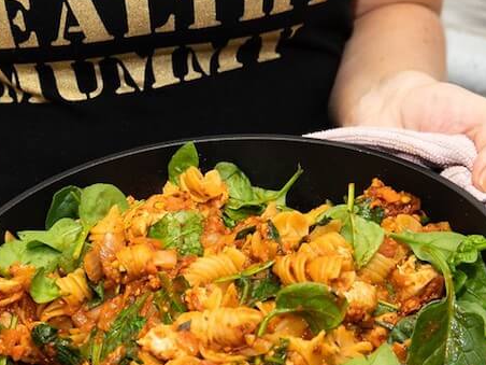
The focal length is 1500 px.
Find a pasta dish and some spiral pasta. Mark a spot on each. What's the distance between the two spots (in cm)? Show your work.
Pasta dish: at (227, 328), depth ≈ 73.6 cm
Spiral pasta: at (224, 325), depth ≈ 73.6 cm
Offset in the image plane ≈ 0.2 cm
Depth offset = 73.6 − 73.6 = 0.0 cm
Distance = √(offset in the image plane² + depth offset²) = √(0.2² + 0.0²) = 0.2 cm
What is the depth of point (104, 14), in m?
0.88
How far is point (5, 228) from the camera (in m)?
0.83
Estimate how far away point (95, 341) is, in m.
0.78
